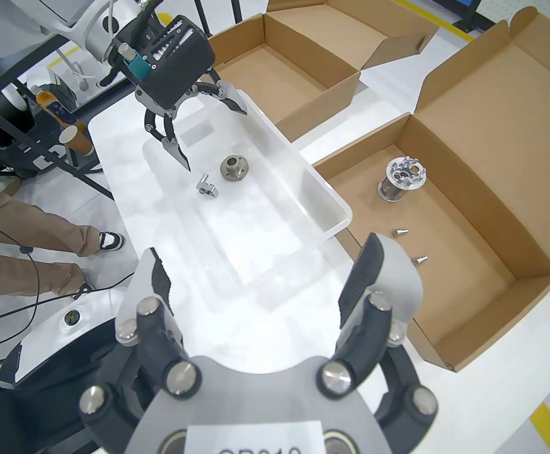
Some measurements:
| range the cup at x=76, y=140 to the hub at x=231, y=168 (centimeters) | 72.2 |
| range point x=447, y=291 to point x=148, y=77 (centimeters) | 44.9 |
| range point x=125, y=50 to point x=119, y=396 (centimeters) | 21.2 |
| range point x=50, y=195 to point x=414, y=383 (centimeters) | 191.6 |
